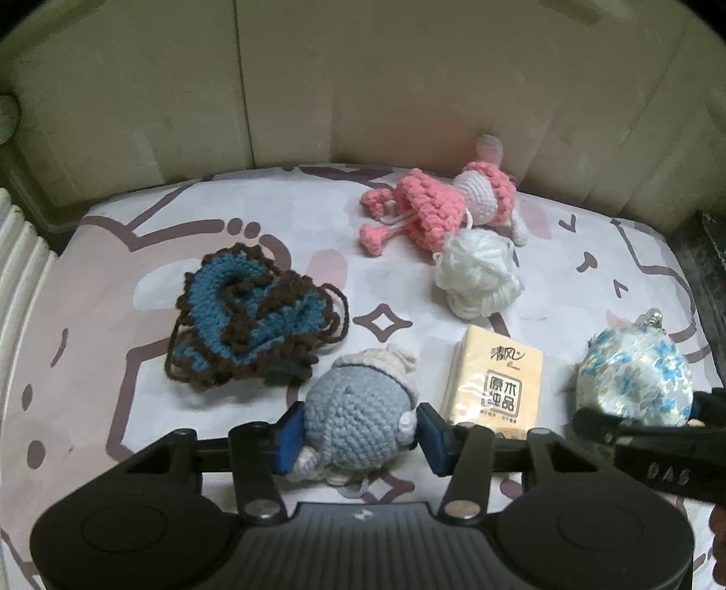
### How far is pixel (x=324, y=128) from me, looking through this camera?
23.6 cm

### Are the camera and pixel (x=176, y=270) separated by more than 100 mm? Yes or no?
yes

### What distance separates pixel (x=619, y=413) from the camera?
15.7 cm

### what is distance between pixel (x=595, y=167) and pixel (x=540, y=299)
17.4 cm

